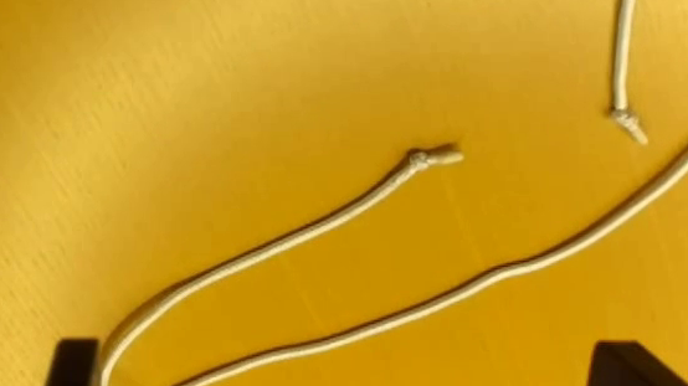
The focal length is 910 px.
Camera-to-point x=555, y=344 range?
63.3cm.
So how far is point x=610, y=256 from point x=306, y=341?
19.7cm.
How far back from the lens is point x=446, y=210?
57.1cm.
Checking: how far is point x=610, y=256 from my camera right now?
61.0cm.
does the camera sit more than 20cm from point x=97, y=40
Yes.
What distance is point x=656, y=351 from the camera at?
65.3cm.
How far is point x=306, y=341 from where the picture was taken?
59.0cm.
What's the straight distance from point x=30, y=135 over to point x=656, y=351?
43.6cm.
